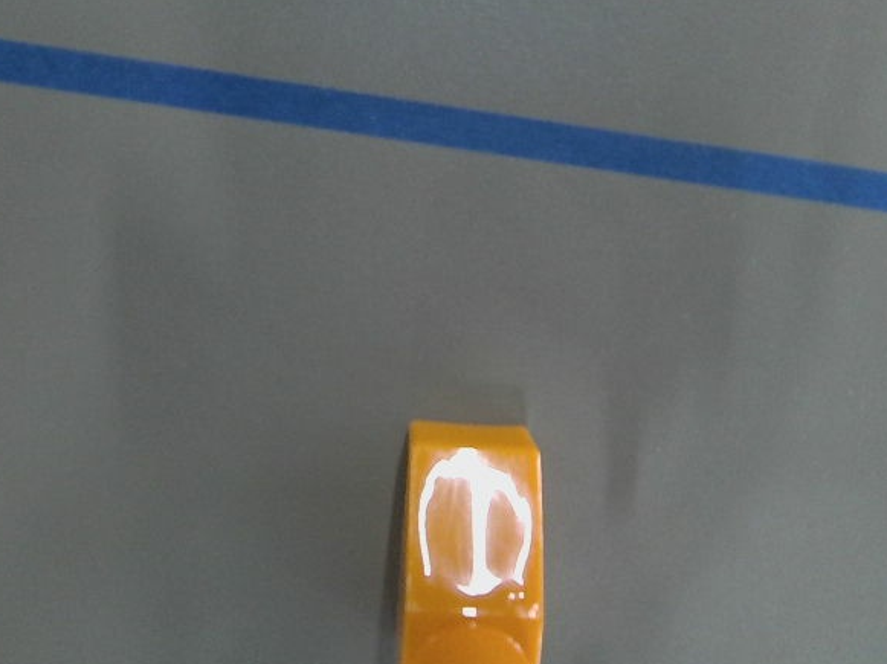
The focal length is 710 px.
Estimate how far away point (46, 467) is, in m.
0.185
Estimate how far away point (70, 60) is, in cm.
17.2
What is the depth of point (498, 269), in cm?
18.3
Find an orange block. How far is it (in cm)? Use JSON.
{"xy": [474, 518], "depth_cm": 16.2}
